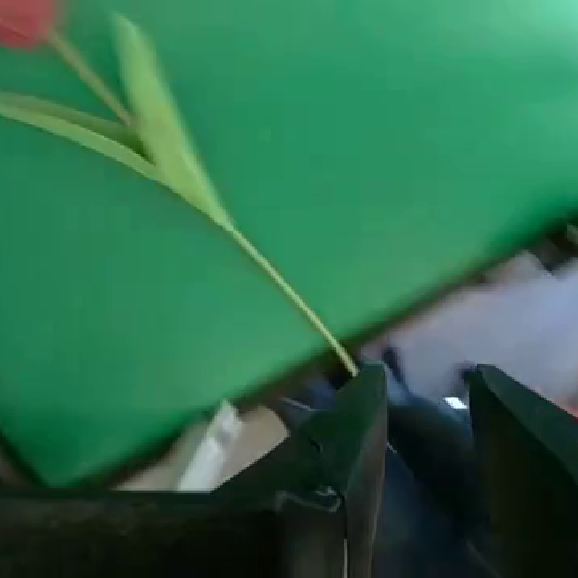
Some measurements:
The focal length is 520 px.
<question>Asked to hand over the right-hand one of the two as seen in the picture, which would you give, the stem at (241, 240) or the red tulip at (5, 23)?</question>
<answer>the stem</answer>
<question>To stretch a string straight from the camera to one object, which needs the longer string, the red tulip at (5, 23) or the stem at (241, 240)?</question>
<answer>the stem</answer>
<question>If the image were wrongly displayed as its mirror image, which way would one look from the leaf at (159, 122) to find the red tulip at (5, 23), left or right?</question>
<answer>right</answer>
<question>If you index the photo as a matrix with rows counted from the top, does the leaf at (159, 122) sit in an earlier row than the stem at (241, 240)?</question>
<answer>yes</answer>
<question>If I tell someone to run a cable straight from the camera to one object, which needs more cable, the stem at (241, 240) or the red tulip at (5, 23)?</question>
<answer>the stem</answer>
